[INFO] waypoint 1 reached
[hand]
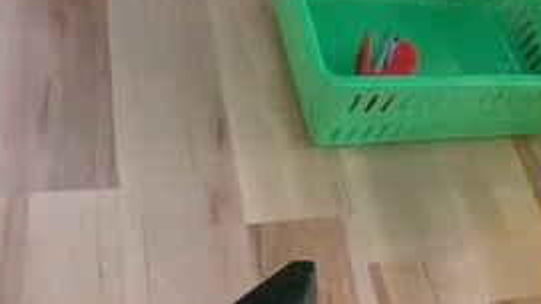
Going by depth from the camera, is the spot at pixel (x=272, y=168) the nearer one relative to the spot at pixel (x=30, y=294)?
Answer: nope
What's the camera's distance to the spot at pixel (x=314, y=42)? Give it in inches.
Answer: 9.0 inches
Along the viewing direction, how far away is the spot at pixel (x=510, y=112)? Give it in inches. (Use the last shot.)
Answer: 10.4 inches
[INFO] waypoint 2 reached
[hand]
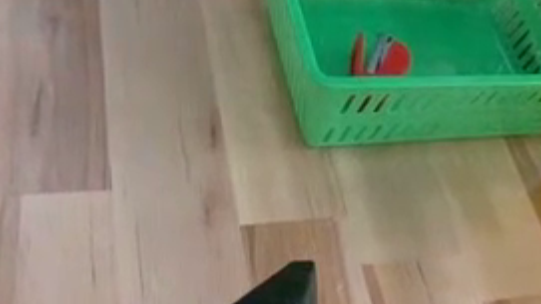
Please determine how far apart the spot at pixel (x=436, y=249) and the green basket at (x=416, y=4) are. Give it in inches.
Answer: 5.5 inches
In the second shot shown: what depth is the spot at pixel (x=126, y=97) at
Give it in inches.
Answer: 10.8 inches
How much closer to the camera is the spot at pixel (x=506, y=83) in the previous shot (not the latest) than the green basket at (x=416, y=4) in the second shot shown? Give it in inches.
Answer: 3.8 inches
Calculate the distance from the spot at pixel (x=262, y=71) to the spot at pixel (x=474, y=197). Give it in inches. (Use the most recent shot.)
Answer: 4.3 inches
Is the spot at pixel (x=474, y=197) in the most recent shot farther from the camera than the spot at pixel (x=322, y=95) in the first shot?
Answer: yep
